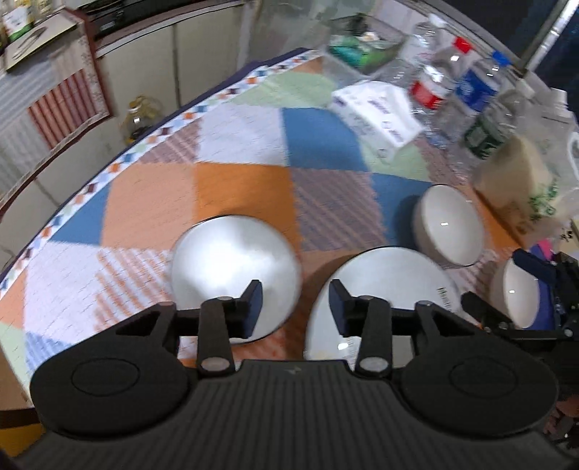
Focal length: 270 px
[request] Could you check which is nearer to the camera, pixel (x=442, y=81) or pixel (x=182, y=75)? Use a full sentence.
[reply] Pixel (x=442, y=81) and pixel (x=182, y=75) differ in depth, and the closer of them is pixel (x=442, y=81).
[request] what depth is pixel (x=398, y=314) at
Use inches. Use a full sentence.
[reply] From the lens, pixel (x=398, y=314) is about 3.7 in away.
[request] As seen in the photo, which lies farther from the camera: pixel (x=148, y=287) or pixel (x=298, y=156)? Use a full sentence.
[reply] Of the pair pixel (x=148, y=287) and pixel (x=298, y=156), the one farther out is pixel (x=298, y=156).
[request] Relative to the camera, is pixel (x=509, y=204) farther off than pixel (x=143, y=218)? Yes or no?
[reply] yes
